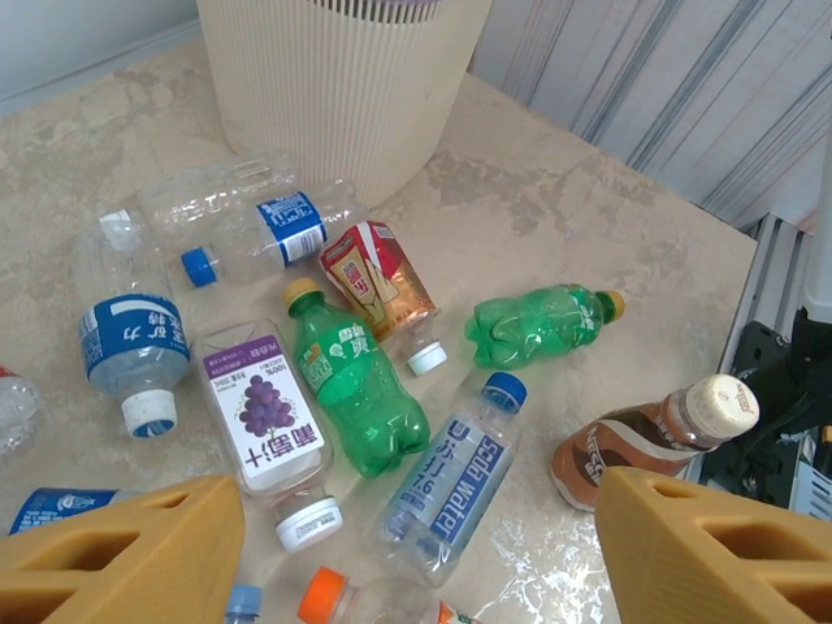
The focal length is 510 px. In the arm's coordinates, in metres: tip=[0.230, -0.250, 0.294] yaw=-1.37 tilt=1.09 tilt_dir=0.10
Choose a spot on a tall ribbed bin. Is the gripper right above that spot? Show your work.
Tall ribbed bin: pixel (342, 83)
Where the gripper would land: (331, 611)
Offset right in the image ≈ -0.033 m (measured parallel to the ground, though from here the point appears right of the landing spot)
Offset up in the image ≈ 0.325 m
Image right, in the arm's axes = (cos(yaw), sin(yaw)) = (cos(-1.37), sin(-1.37)) = (0.199, -0.980)
Image up, in the arm's axes = (-sin(yaw), cos(yaw)) = (0.980, 0.199)
Move = offset right * image right + offset up * image up = -0.033 * (0.199, -0.980) + 0.325 * (0.980, 0.199) = (0.312, 0.097) m
New position = tip + move = (0.230, -0.250) + (0.312, 0.097) = (0.542, -0.153) m
Length of the move = sqrt(0.312^2 + 0.097^2) = 0.327 m
Lined up (within 0.02 m)? 0.327 >= 0.02, so no
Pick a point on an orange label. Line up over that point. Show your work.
Orange label: pixel (365, 263)
Where the gripper would land: (331, 611)
Offset right in the image ≈ 0.002 m
Offset up in the image ≈ 0.234 m
Image right, in the arm's axes = (cos(yaw), sin(yaw)) = (cos(-1.37), sin(-1.37)) = (0.199, -0.980)
Image up, in the arm's axes = (-sin(yaw), cos(yaw)) = (0.980, 0.199)
Move = offset right * image right + offset up * image up = 0.002 * (0.199, -0.980) + 0.234 * (0.980, 0.199) = (0.230, 0.045) m
New position = tip + move = (0.230, -0.250) + (0.230, 0.045) = (0.460, -0.205) m
Length of the move = sqrt(0.230^2 + 0.045^2) = 0.234 m
Already lined up (within 0.02 m)? 0.234 >= 0.02, so no
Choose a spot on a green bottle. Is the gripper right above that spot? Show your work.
Green bottle: pixel (380, 421)
Where the gripper would land: (331, 611)
Offset right in the image ≈ 0.020 m
Offset up in the image ≈ 0.110 m
Image right, in the arm's axes = (cos(yaw), sin(yaw)) = (cos(-1.37), sin(-1.37)) = (0.199, -0.980)
Image up, in the arm's axes = (-sin(yaw), cos(yaw)) = (0.980, 0.199)
Move = offset right * image right + offset up * image up = 0.020 * (0.199, -0.980) + 0.110 * (0.980, 0.199) = (0.112, 0.002) m
New position = tip + move = (0.230, -0.250) + (0.112, 0.002) = (0.342, -0.248) m
Length of the move = sqrt(0.112^2 + 0.002^2) = 0.112 m
Lined up (within 0.02 m)? 0.112 >= 0.02, so no
